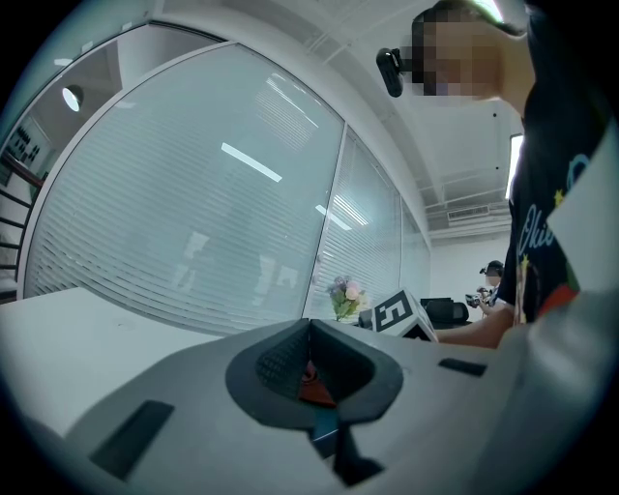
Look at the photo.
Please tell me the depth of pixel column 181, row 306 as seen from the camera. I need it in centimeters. 33.5 centimeters
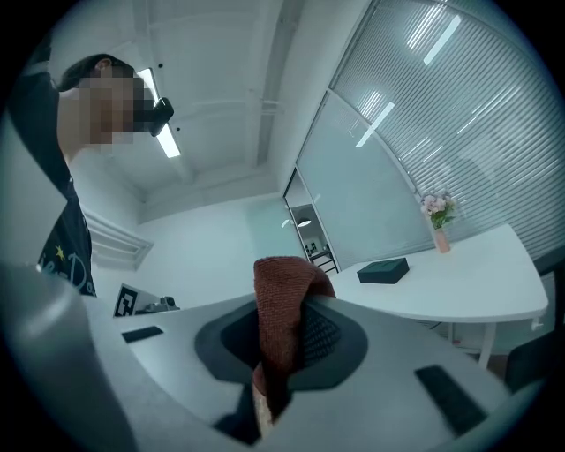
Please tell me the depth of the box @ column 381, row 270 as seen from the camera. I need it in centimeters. 53.5 centimeters
